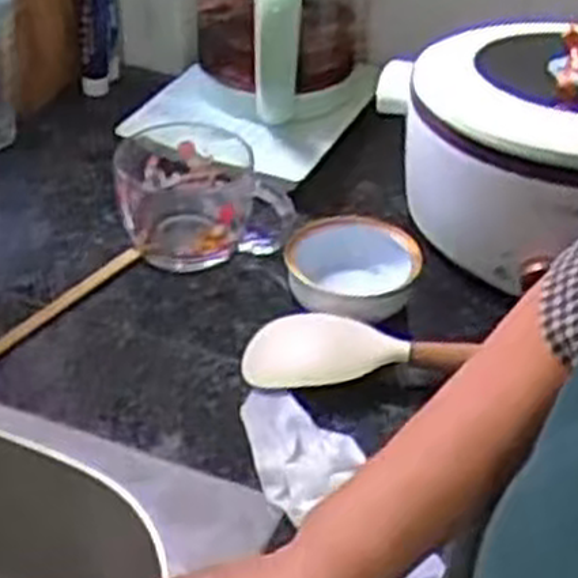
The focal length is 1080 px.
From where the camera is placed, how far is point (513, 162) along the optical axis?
730 mm

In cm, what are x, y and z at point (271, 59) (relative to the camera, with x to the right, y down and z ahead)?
(-1.5, -19.9, 92.5)

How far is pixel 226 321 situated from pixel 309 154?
21.6cm

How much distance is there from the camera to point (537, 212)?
0.795m

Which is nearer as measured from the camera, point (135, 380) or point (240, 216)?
point (135, 380)

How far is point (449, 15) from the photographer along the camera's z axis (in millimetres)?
1144

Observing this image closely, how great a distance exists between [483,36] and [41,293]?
0.416 meters

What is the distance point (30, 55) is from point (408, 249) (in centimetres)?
40.7

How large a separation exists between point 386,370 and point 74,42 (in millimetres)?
492

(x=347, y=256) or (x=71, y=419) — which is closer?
(x=71, y=419)

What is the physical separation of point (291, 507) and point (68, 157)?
0.462 m

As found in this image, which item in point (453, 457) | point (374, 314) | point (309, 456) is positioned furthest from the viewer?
point (374, 314)

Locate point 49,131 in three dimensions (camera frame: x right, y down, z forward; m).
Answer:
(-0.226, -0.149, 1.010)

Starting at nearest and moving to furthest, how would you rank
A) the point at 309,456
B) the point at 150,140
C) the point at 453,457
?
the point at 453,457 < the point at 309,456 < the point at 150,140

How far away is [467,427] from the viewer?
0.491 m

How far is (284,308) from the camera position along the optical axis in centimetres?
81.1

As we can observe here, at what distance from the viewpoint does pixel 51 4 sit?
0.945m

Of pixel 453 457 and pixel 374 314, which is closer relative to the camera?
pixel 453 457

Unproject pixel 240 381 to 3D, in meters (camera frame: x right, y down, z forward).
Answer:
(-0.034, 0.064, 0.750)

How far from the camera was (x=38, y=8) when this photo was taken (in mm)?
942

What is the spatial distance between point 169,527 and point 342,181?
0.401 m

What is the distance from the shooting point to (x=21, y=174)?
948mm

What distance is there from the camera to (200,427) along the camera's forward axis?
28.18 inches
